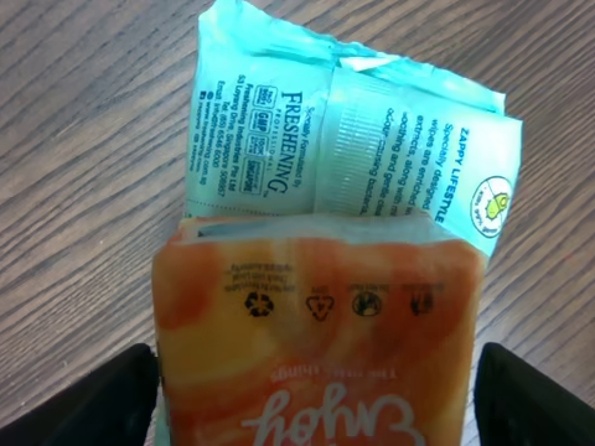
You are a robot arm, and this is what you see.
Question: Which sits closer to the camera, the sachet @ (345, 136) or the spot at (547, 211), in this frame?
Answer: the sachet @ (345, 136)

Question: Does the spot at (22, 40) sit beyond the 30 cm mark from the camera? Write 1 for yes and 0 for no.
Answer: 0

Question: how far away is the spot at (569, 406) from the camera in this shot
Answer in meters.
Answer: 0.064 m

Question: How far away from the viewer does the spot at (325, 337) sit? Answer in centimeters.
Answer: 6.5 cm

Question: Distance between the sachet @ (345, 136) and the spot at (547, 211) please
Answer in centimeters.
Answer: 17.4 cm

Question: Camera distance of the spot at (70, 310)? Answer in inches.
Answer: 7.5 in

